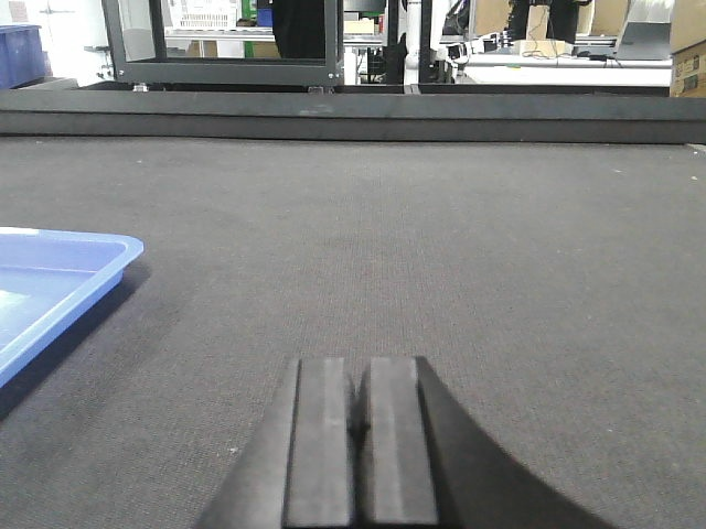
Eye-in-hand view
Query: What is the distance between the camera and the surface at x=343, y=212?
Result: About 641 mm
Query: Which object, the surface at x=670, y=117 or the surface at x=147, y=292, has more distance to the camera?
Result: The surface at x=670, y=117
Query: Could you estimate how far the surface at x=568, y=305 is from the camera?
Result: About 447 mm
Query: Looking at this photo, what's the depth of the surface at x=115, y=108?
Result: About 974 mm
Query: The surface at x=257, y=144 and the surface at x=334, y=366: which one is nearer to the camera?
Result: The surface at x=334, y=366
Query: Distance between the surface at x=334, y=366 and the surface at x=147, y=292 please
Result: About 394 mm
